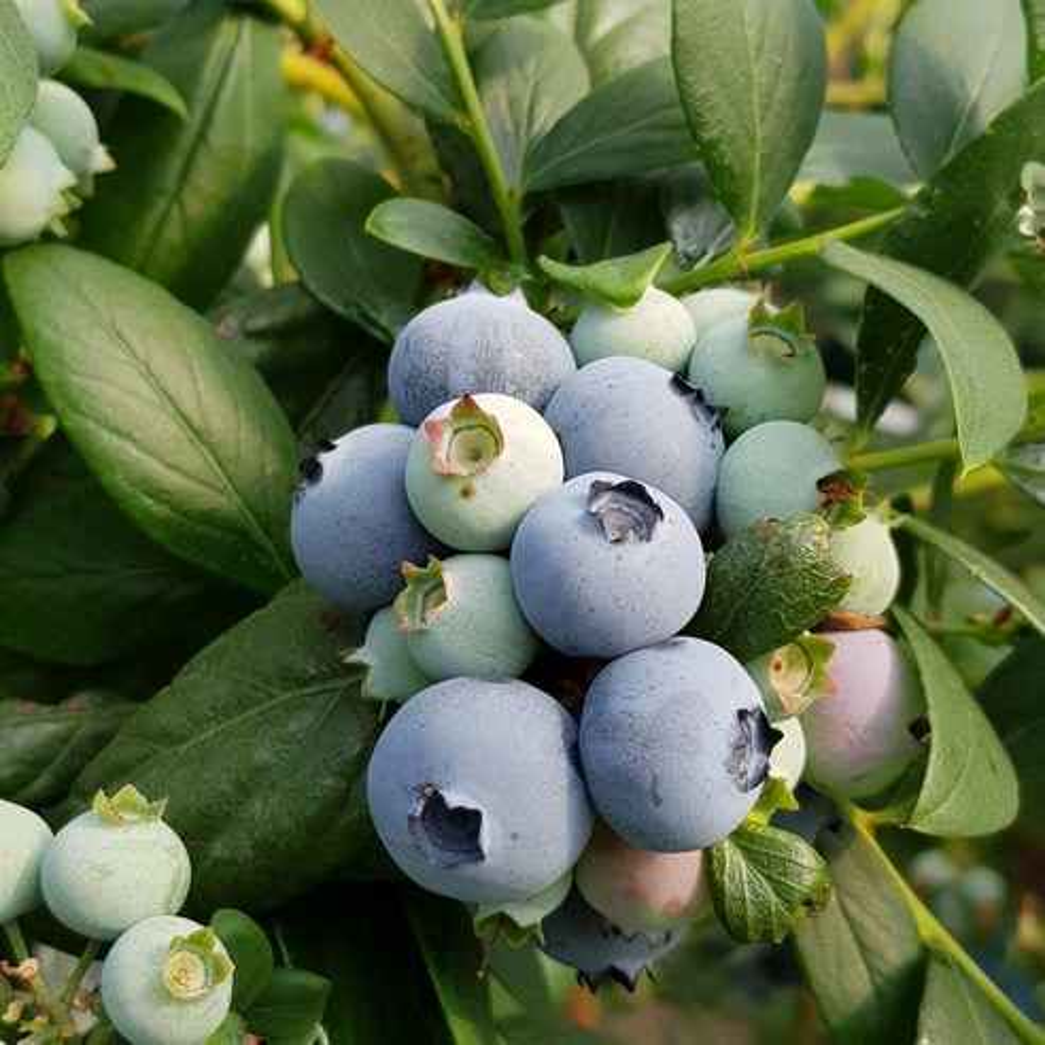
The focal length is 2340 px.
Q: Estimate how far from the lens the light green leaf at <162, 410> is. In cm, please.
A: approx. 22.0 cm
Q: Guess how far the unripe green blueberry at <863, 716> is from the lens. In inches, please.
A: approx. 7.8 in
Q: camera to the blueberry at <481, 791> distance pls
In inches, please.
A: approx. 6.8 in
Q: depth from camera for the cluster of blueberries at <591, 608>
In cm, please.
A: approx. 17.5 cm
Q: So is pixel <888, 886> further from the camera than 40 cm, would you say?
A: no
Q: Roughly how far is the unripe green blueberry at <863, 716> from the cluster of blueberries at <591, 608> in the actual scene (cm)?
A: approx. 3.4 cm
